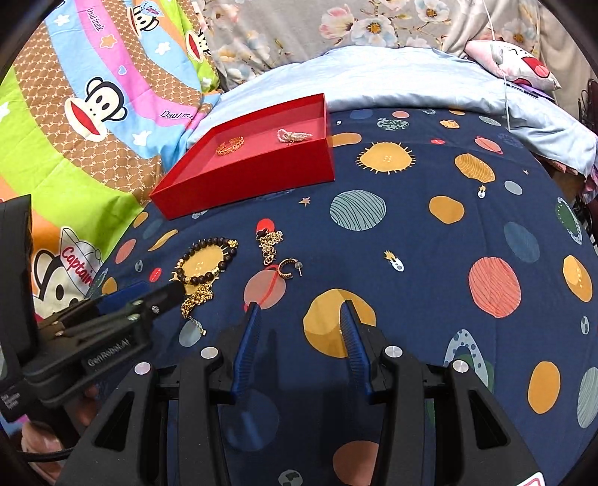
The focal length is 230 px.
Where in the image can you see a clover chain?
(271, 242)

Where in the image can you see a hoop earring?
(286, 271)

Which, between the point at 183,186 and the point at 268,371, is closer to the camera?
the point at 268,371

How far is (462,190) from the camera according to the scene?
17.8 centimetres

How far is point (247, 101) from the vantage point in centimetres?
52.4

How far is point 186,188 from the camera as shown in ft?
0.81

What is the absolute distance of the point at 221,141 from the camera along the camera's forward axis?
42.3 cm

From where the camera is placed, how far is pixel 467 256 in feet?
0.45

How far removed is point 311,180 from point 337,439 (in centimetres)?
22.3

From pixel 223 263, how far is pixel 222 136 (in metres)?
0.34

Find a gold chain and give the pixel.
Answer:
(196, 299)

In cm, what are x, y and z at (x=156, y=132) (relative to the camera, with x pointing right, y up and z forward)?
(-38.0, 31.6, 46.7)

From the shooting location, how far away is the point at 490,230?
0.14m

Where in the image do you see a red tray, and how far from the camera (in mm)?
(243, 188), 245 mm

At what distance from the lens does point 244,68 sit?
91.9cm

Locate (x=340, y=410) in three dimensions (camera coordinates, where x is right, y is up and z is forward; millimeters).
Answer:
(22, -87, 105)

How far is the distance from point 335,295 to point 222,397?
104 millimetres

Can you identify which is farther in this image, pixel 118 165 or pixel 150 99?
pixel 150 99

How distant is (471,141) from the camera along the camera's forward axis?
0.23 metres

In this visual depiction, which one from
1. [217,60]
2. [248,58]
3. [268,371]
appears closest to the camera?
[268,371]

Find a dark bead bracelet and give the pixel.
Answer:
[204, 277]

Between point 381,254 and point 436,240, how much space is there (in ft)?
0.15
